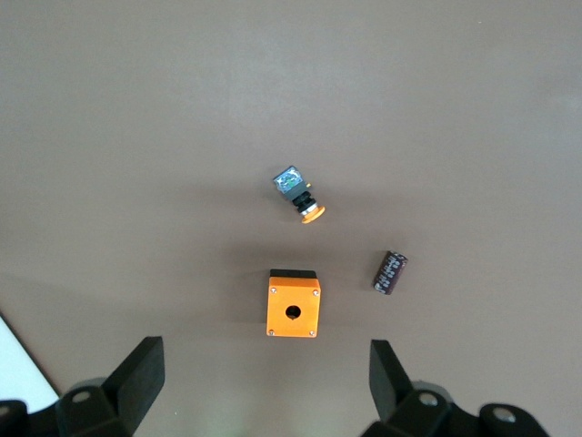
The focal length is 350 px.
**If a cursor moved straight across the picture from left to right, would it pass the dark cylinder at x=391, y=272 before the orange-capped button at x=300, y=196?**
no

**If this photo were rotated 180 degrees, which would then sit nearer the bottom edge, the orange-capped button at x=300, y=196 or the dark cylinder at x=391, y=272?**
the orange-capped button

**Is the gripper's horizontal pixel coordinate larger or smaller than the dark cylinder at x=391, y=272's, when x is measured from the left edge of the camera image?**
smaller

